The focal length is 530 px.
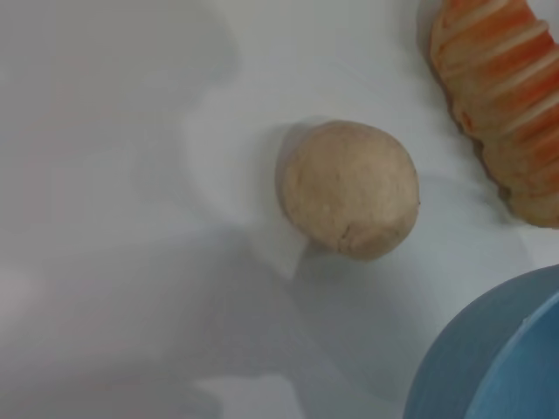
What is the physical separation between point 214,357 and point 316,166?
0.094 m

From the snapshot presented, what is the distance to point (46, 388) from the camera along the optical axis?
0.683 feet

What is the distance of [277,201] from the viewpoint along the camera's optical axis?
24.9 centimetres

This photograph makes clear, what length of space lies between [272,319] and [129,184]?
8.7 centimetres

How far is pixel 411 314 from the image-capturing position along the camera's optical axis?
26.6 centimetres

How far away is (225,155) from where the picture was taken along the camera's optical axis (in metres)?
0.244

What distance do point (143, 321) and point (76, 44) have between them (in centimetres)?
12.1

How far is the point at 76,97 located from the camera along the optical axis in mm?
225

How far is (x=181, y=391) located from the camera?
22.5 centimetres

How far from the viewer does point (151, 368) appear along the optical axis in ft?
0.728

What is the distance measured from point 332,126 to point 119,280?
0.112 metres

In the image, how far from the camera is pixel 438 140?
284mm

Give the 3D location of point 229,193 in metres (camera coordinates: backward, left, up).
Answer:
(-0.242, 0.020, 0.008)

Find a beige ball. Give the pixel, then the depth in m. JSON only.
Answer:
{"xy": [348, 187], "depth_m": 0.217}

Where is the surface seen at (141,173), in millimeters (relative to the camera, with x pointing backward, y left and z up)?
(-230, 57, 17)
